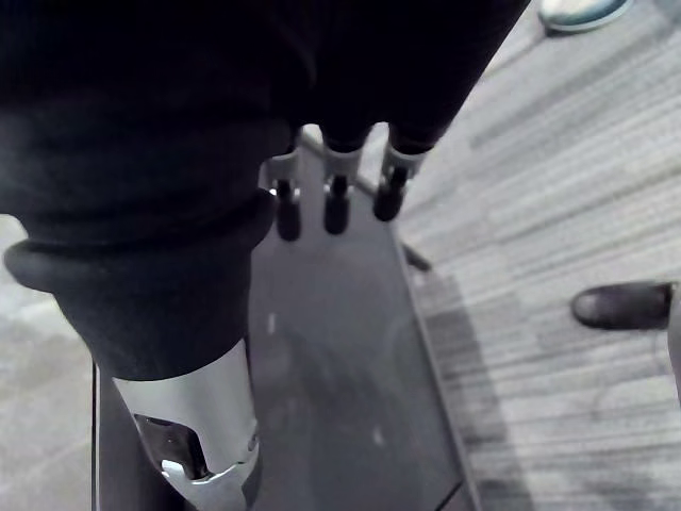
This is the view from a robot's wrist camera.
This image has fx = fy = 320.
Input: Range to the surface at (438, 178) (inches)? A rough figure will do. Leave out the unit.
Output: 27
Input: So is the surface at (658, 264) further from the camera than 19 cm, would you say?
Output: Yes.
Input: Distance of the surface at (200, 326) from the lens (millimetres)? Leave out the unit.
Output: 61
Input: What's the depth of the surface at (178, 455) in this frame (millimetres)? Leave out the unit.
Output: 73
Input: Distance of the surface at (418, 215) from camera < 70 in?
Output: Yes.
